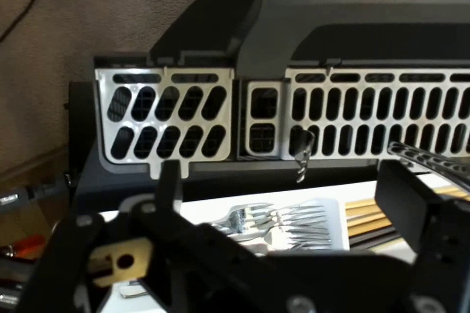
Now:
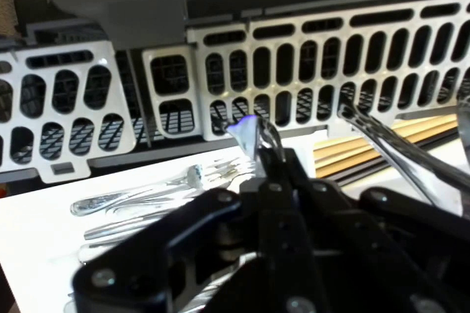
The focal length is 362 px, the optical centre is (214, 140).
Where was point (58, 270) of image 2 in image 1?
hidden
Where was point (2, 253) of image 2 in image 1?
hidden
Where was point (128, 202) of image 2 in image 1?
hidden
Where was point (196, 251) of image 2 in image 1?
on the gripper
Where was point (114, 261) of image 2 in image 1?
on the gripper
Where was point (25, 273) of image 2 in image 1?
hidden
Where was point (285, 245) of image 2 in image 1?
on the gripper
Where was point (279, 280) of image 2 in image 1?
on the gripper
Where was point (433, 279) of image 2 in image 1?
on the gripper
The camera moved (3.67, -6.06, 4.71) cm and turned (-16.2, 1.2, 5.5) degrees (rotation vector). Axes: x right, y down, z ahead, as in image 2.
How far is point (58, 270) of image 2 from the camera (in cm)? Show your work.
Same point in image 1: hidden, so can't triangulate
Depth ≈ 34.8 cm
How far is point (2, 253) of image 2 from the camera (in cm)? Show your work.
Same point in image 1: hidden, so can't triangulate
Depth ≈ 30.9 cm
